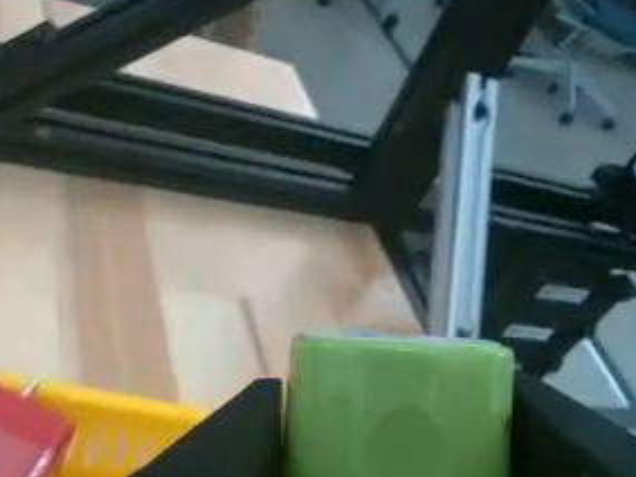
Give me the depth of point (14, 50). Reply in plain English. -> The camera is separated from point (14, 50) by 33 centimetres.
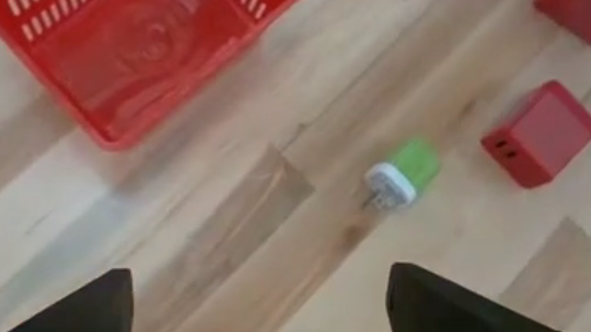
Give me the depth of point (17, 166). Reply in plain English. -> The camera is separated from point (17, 166) by 30 centimetres.
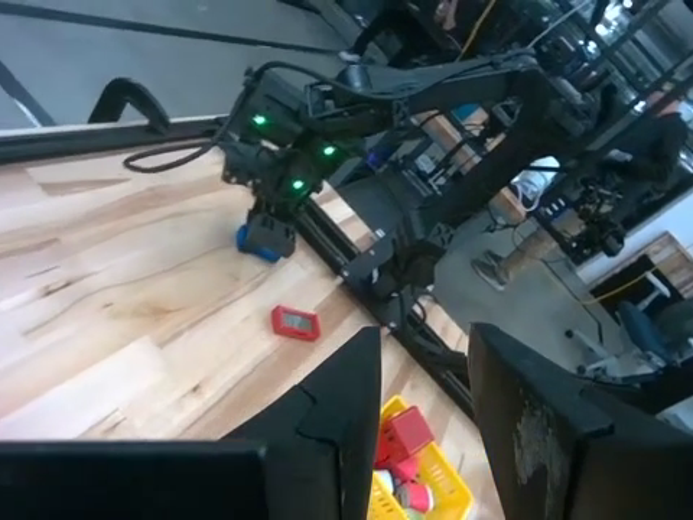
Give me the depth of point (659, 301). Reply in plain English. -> The camera is separated from point (659, 301) by 367 centimetres.
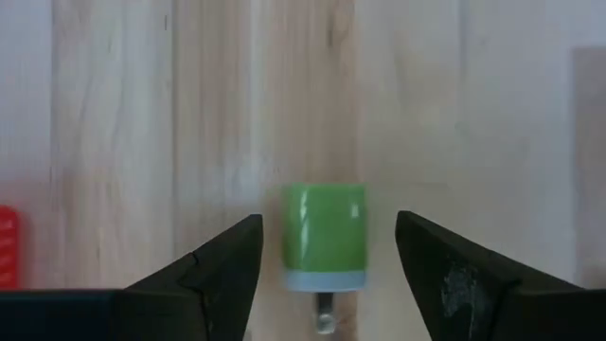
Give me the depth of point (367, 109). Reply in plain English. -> The camera is separated from point (367, 109) by 13 centimetres.
